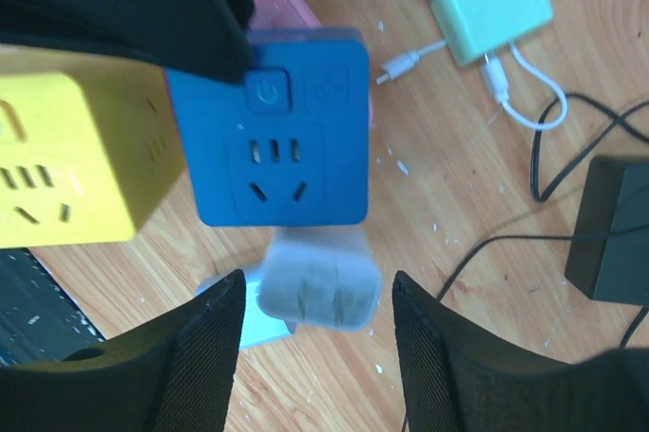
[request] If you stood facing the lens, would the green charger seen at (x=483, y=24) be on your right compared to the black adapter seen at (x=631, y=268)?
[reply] yes
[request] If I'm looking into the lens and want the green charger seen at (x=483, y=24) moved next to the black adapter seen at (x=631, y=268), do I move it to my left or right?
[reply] left
